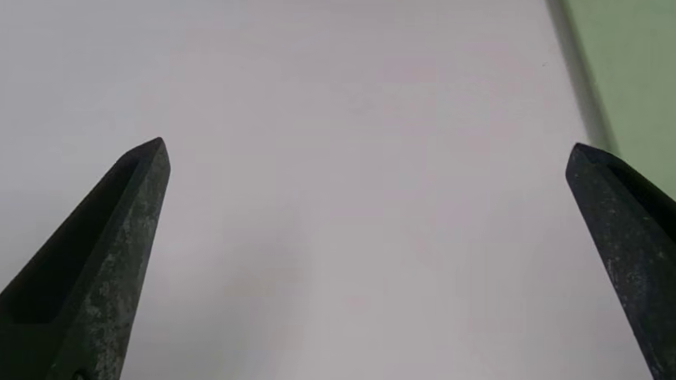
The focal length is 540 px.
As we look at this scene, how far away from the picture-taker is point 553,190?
12.58 inches

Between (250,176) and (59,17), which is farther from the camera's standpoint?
(59,17)

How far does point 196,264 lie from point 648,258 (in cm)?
25.8

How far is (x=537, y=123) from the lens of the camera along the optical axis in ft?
1.111

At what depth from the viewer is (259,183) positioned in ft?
1.085

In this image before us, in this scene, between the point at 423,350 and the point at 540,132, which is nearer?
the point at 423,350

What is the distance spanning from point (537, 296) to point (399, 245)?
7.9cm

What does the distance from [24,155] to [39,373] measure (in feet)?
1.088

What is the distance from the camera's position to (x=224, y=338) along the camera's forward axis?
29.4 centimetres

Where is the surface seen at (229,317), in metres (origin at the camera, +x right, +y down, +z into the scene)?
(-0.060, 0.070, 0.298)

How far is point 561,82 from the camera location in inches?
13.80

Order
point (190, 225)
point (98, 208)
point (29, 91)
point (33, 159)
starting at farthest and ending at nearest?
1. point (29, 91)
2. point (33, 159)
3. point (190, 225)
4. point (98, 208)

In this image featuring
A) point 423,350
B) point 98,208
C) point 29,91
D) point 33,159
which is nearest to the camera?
point 98,208

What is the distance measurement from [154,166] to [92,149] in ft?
0.876

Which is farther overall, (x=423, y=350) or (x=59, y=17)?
(x=59, y=17)

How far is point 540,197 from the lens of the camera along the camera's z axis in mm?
318

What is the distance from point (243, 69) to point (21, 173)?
159mm

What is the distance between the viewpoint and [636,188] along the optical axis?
0.104 m

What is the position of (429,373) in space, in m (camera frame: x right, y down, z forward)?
(0.047, 0.095, 0.282)

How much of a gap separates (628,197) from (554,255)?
0.704ft

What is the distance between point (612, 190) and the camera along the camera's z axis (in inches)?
4.17

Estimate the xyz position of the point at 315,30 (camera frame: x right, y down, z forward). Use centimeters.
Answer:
(-1.6, -11.3, 37.8)

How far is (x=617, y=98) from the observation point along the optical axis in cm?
34.1
